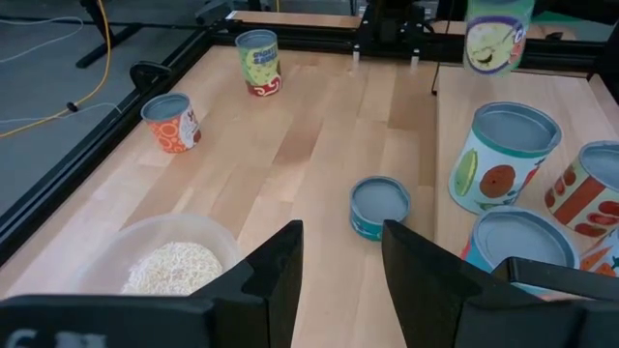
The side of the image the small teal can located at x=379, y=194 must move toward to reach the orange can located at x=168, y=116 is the left.
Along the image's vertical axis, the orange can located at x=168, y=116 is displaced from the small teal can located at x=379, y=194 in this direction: up.
